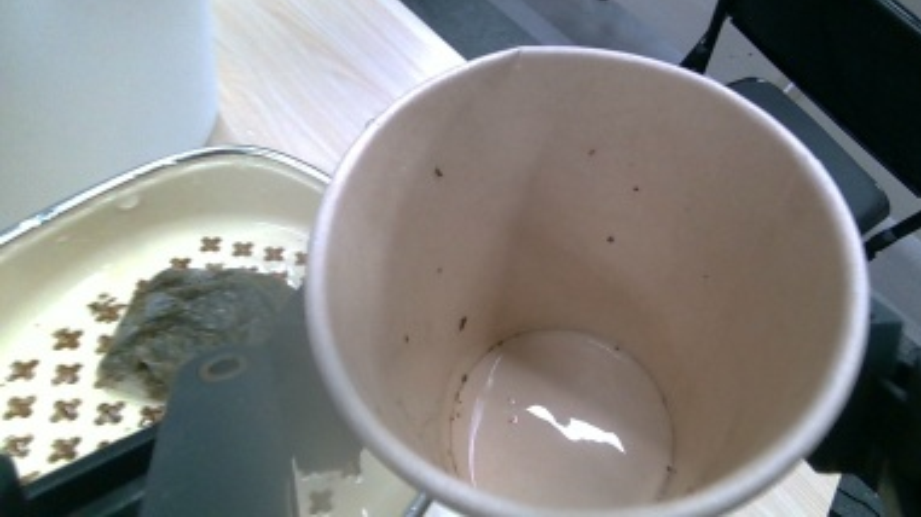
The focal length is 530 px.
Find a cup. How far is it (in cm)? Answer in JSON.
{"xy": [581, 274], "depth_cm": 13.5}
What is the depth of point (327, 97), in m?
0.398
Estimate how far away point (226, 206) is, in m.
0.197
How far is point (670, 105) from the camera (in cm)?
9.0
